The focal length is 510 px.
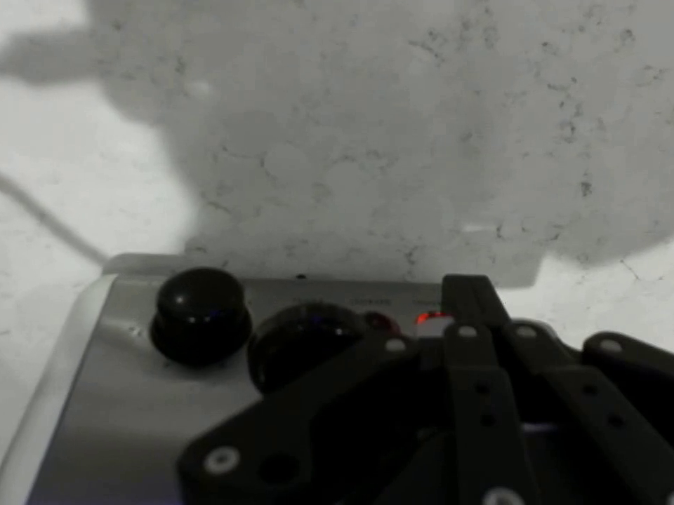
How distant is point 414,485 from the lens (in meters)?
0.082

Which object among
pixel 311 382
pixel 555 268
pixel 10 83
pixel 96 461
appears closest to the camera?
pixel 311 382

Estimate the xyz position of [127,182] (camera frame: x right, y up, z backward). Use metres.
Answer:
(-0.074, 0.025, -0.189)

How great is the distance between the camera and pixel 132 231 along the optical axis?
0.202 m

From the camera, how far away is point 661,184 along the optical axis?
0.701ft

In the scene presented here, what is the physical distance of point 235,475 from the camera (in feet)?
0.274

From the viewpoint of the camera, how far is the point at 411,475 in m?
0.084

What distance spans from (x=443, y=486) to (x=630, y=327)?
0.240 m

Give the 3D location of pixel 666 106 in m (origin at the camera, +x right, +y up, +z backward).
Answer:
(0.127, 0.057, -0.191)

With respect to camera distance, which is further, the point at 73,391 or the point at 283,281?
the point at 283,281

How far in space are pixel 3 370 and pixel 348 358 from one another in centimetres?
20.3

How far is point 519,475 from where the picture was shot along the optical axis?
72 mm

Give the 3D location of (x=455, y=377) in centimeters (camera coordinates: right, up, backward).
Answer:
(2.3, -2.5, -9.9)

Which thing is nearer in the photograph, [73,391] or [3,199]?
[73,391]

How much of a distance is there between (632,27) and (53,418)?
0.705ft

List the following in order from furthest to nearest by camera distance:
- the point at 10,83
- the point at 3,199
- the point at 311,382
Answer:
the point at 3,199 → the point at 10,83 → the point at 311,382

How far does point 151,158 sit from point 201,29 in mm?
49

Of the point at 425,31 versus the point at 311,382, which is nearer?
the point at 311,382

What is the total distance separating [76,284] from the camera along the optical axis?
21.6 cm

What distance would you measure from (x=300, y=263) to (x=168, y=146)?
2.77 inches

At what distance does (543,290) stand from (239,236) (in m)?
0.148

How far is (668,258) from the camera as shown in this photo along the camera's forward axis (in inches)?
9.53

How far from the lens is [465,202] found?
0.691 feet
